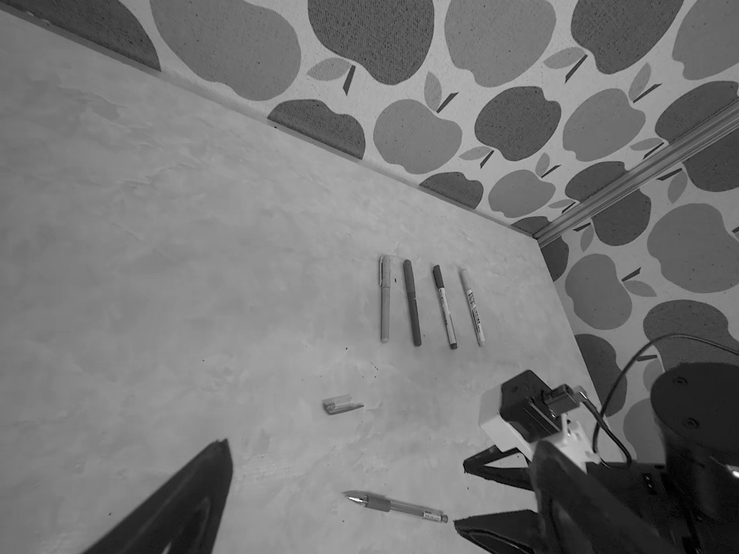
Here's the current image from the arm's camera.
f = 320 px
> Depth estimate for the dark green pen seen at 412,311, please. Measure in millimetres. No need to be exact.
approximately 496mm
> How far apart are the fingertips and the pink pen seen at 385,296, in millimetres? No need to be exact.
approximately 381mm
